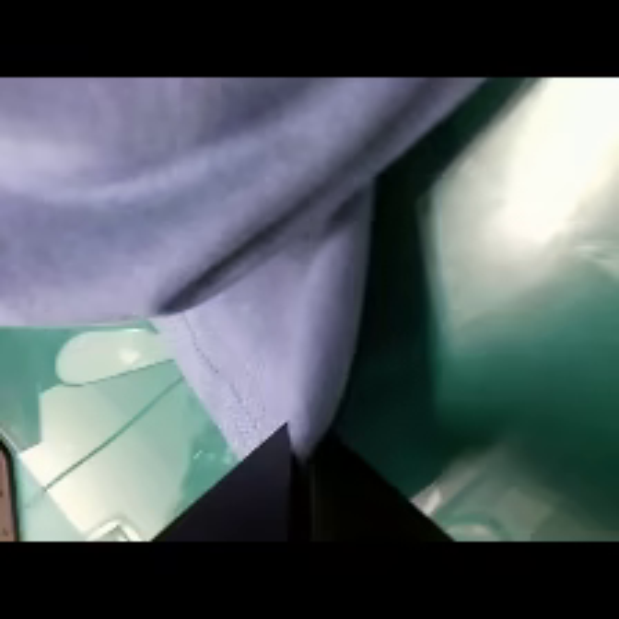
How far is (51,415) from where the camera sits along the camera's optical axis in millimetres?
334

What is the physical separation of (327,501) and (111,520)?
237 mm

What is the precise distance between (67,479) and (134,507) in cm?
7.3

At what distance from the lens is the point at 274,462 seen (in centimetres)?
13.6

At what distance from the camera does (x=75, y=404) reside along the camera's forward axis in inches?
11.89

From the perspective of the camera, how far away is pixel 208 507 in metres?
0.12

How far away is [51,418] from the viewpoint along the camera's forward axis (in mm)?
335

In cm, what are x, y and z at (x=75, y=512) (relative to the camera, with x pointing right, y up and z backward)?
(-11.2, -9.8, -36.8)

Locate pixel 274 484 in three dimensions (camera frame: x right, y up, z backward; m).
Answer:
(0.001, -0.028, -0.126)

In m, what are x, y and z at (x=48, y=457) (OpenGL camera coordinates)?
(-0.127, -0.065, -0.364)

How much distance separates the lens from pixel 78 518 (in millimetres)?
366

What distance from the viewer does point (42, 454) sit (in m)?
0.37

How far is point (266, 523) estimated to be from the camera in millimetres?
110

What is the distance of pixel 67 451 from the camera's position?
0.34 metres
